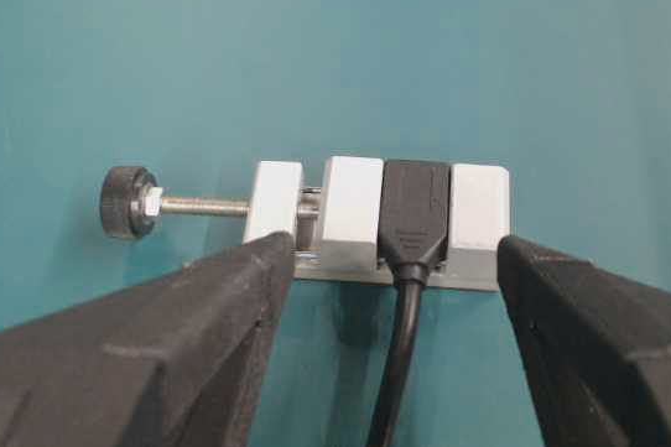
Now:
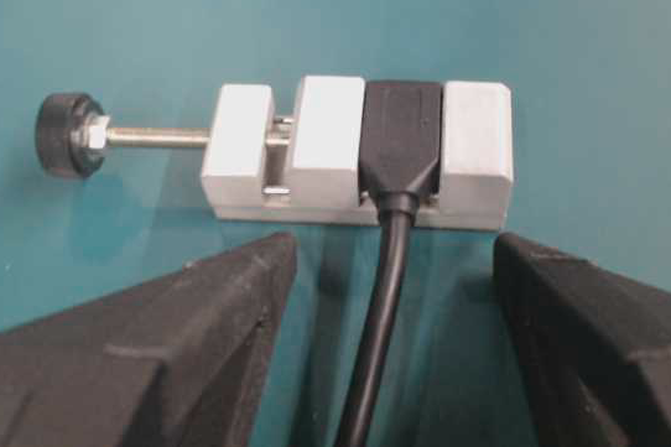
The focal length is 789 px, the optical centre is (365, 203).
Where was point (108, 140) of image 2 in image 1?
[161, 208]
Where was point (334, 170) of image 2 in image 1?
[357, 241]
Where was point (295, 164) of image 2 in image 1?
[323, 233]
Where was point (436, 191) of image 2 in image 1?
[444, 259]
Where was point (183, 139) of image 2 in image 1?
[226, 208]
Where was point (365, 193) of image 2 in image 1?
[383, 259]
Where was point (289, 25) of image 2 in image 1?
[314, 96]
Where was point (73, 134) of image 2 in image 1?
[133, 203]
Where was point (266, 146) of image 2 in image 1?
[298, 216]
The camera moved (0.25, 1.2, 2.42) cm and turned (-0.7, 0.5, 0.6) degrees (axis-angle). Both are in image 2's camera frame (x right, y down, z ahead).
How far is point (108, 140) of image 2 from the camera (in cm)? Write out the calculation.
In image 1: (161, 208)
Lens distortion: small
Corrected for the turn = (161, 208) rotated by (0.7, -0.5, -0.6) degrees = (154, 201)
Disparity in y = 201 − 140 = 61 px
Pixels from centre = 201 − 203 = -2 px
Depth = (focal length × move down − pixels from centre × move ahead) / disparity = (789 × 1.2 − (-2) × 2.42) / 61 = (946.8 − (-4.84)) / 61 = 951.64 / 61 = 15.6 cm
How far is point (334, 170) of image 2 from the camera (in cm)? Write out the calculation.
In image 1: (357, 241)
Lens distortion: small
Corrected for the turn = (357, 241) rotated by (0.7, -0.5, -0.6) degrees = (350, 231)
Disparity in y = 231 − 170 = 61 px
Pixels from centre = 231 − 203 = 28 px
Depth = (focal length × move down − pixels from centre × move ahead) / disparity = (789 × 1.2 − 28 × 2.42) / 61 = (946.8 − 67.76) / 61 = 879.04 / 61 = 14.4 cm
